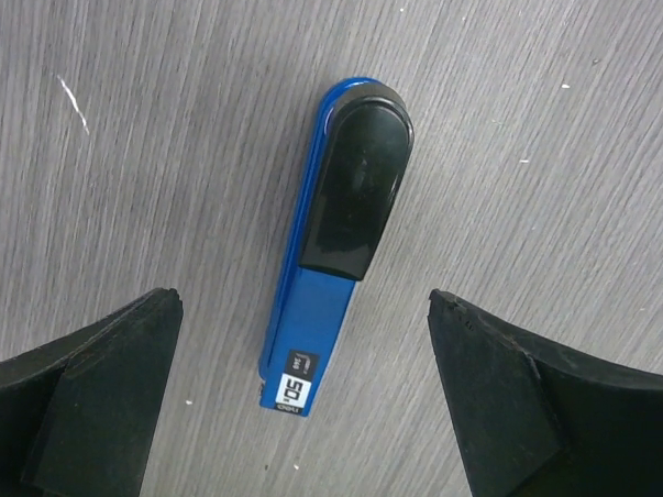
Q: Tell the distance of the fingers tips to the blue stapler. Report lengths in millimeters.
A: 59 mm.
